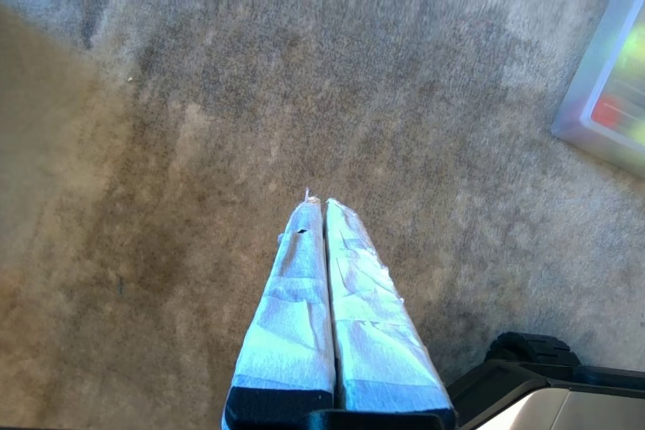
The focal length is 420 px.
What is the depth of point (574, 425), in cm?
34.3
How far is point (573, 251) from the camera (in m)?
0.588
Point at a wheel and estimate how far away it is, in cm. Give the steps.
Pixel: (516, 347)
Edges: (490, 345), (570, 351)
Span in pixels = sqrt((570 - 490)**2 + (351 - 345)**2) = 80 px
Real span ~ 10.0 cm
Distance from the camera = focal length * real span / span in pixels = 420 * 10.0 / 80 = 52.5 cm
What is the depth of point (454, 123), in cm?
58.0
